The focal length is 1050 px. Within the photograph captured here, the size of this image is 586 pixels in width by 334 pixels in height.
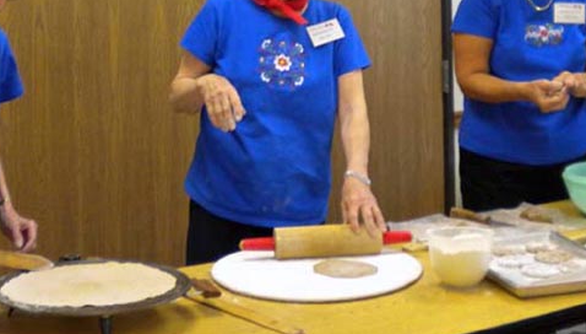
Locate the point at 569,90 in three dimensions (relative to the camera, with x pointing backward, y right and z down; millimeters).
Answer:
(-2583, 675, -188)

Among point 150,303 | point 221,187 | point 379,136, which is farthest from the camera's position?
point 379,136

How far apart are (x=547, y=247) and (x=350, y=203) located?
396 mm

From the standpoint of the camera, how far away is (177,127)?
11.0 feet

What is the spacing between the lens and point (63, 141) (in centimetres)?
317

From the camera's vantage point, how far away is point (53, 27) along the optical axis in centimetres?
312

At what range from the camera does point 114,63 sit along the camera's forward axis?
10.6ft

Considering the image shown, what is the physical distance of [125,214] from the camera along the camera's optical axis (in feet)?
10.8

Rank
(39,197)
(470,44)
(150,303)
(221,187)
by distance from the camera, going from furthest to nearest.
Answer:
(39,197)
(470,44)
(221,187)
(150,303)

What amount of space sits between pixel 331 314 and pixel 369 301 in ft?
0.33

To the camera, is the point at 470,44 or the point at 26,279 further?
the point at 470,44

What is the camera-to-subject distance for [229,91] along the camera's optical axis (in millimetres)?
2024

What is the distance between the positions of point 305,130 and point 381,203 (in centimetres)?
163

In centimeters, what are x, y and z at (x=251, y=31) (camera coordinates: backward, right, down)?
(-223, -9, -29)

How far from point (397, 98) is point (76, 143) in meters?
1.22

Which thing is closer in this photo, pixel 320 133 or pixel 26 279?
pixel 26 279

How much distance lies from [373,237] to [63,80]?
1447 mm

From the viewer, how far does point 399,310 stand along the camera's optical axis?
5.86 ft

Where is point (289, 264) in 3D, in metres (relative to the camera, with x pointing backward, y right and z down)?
(-2.00, -0.01, 0.18)

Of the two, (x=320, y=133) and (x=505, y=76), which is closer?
(x=320, y=133)

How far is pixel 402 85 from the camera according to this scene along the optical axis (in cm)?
382

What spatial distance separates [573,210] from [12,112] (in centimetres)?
163

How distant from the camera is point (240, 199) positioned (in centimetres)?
226
